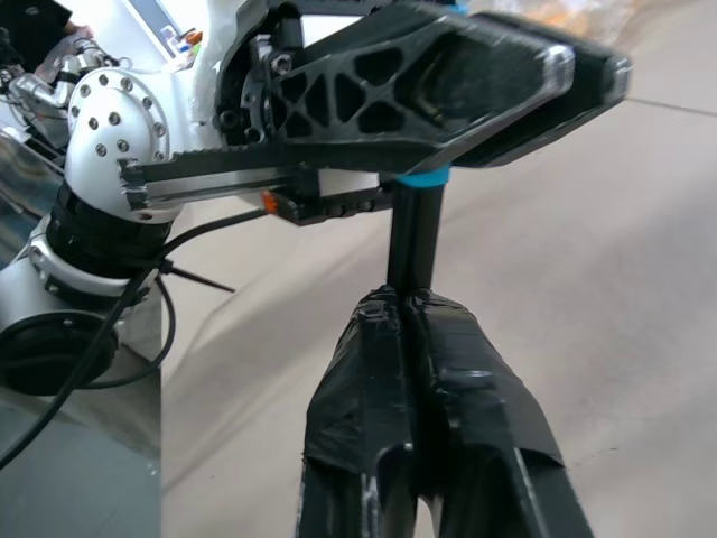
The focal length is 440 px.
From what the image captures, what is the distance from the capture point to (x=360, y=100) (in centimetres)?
7.6

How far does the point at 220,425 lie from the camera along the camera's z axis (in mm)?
266

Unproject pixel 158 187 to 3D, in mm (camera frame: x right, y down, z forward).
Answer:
(-47, -20, 106)

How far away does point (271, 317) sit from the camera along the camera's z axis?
0.315 metres

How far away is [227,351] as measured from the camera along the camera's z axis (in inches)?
12.33

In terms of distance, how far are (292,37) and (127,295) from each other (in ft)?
0.647

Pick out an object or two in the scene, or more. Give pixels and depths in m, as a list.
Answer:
- barrel (412, 241): 0.085 m

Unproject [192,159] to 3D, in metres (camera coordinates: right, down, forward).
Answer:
(-0.038, -0.026, 0.105)

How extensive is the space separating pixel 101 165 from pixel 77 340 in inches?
4.54

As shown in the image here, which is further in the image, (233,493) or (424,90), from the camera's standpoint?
(233,493)

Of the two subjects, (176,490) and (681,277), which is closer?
(681,277)

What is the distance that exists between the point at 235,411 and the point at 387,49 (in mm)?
246

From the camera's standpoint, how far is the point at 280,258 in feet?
1.198

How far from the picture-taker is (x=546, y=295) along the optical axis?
212mm

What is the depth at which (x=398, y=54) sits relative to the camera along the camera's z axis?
65 mm

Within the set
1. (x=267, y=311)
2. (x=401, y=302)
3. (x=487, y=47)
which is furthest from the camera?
(x=267, y=311)

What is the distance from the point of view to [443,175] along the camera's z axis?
7.8 cm

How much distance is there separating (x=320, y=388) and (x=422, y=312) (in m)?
0.023
